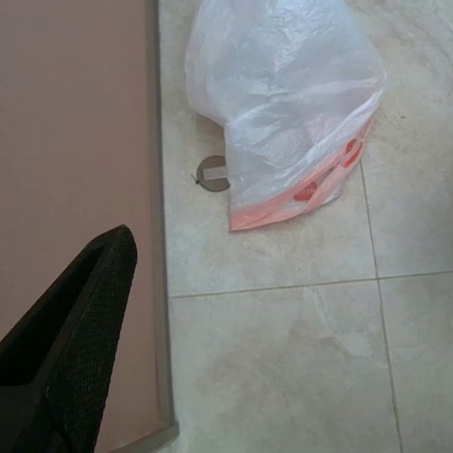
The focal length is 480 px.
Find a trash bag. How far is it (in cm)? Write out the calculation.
Pixel: (284, 71)
Endpoints: (203, 115), (379, 58)
Size in pixels = sqrt((379 - 203)**2 + (115 - 58)**2) = 185 px
Real size ~ 26.2 cm
Distance = focal length * real size / size in pixels = 480 * 26.2 / 185 = 68.0 cm
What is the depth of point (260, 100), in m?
0.622
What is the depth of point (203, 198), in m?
0.703
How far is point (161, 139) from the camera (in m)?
0.720
